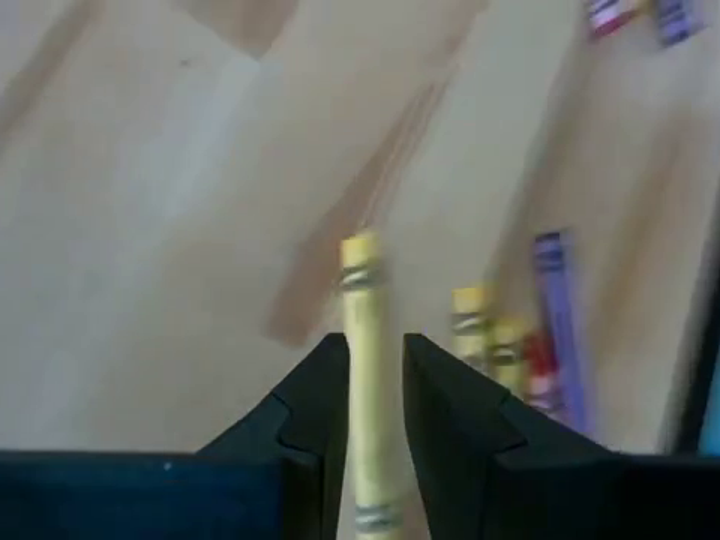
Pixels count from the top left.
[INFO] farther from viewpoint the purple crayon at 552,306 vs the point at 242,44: The purple crayon at 552,306.
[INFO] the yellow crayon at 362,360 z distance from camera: 5.0 inches.
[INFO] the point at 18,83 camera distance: 4.0 inches.
